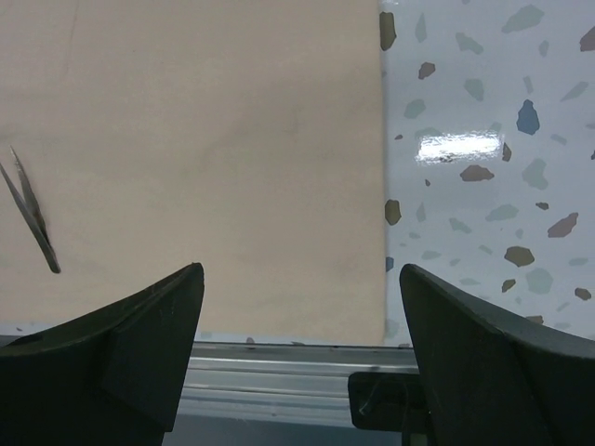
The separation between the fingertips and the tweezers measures 11.9in.
